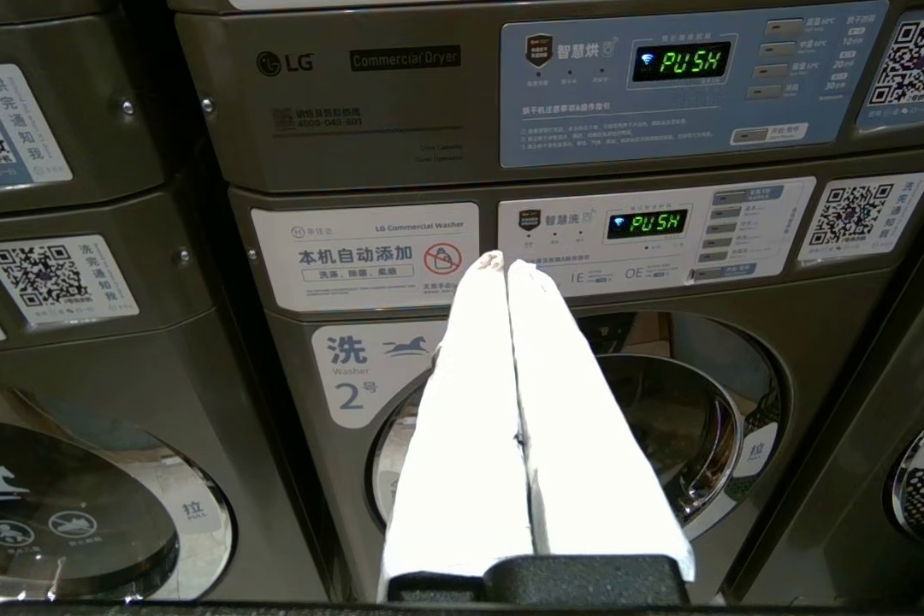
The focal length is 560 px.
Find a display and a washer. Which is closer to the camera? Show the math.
Display: pixel (690, 61), depth ~ 40.2 cm
Washer: pixel (888, 512), depth ~ 80.6 cm
Depths: 40.2 < 80.6
Closer to the camera: display
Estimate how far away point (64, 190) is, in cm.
43.0
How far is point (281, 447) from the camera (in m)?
0.696
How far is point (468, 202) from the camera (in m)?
0.455
